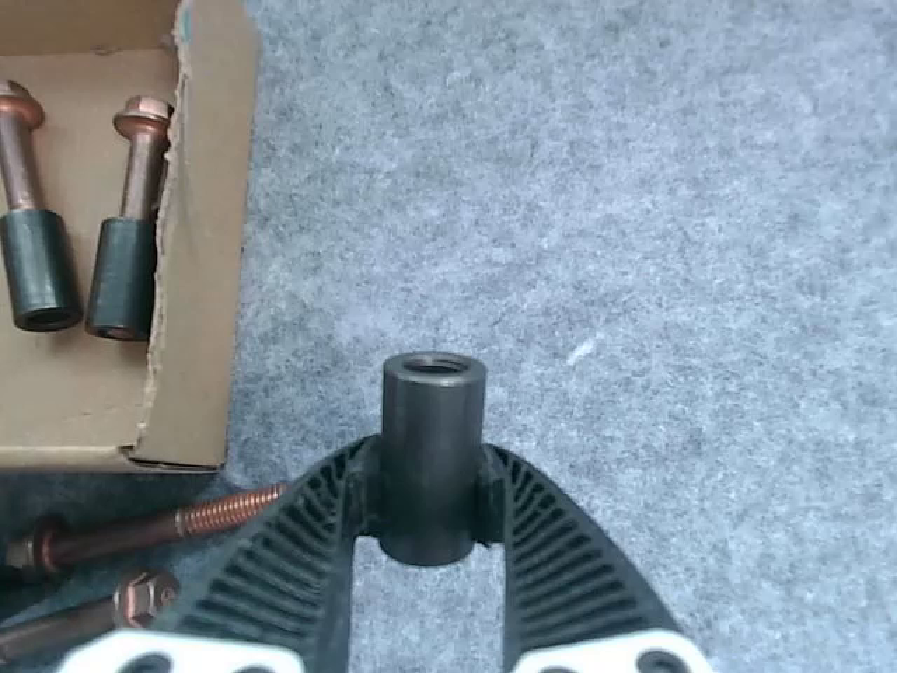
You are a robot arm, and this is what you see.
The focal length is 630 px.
**Question:** What would a ruler say the black sleeve is, lengthwise (inches)?
**Answer:** around 1.5 inches

**Question:** What's the 3D distance the box at pixel (198, 281) to the black sleeve at pixel (432, 447) (inches)?
**Answer:** approx 3.8 inches

**Question:** Set the gripper width for the black sleeve: how wide is it (inches)?
**Answer:** It measures about 0.7 inches.

**Question:** hey which is further back, the loose bolts or the black sleeve
**Answer:** The farther one is the loose bolts.

